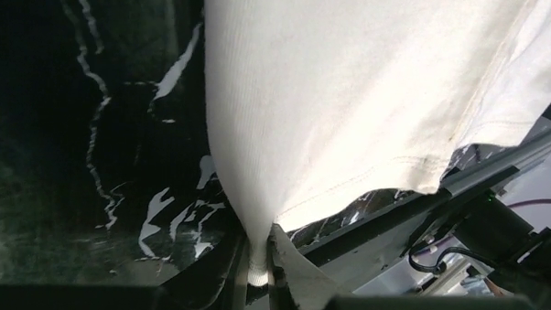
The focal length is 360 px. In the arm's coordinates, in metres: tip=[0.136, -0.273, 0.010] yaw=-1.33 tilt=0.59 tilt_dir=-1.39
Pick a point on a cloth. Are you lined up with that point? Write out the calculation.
Cloth: pixel (352, 71)
Going straight down, the gripper lands at: (252, 227)
Error right in the image ≈ 0.037 m
Error up in the image ≈ 0.063 m
Image right, in the arm's axes = (cos(yaw), sin(yaw)) = (cos(-1.33), sin(-1.33)) = (0.238, -0.971)
Image up, in the arm's axes = (-sin(yaw), cos(yaw)) = (0.971, 0.238)
Move = error right × image right + error up × image up = 0.037 × (0.238, -0.971) + 0.063 × (0.971, 0.238) = (0.070, -0.021) m
New position = tip + move = (0.136, -0.273) + (0.070, -0.021) = (0.206, -0.294) m
Distance to move = √(0.070² + (-0.021)²) = 0.073 m
Lined up (within 0.02 m)? 0.073 ≥ 0.02, so no
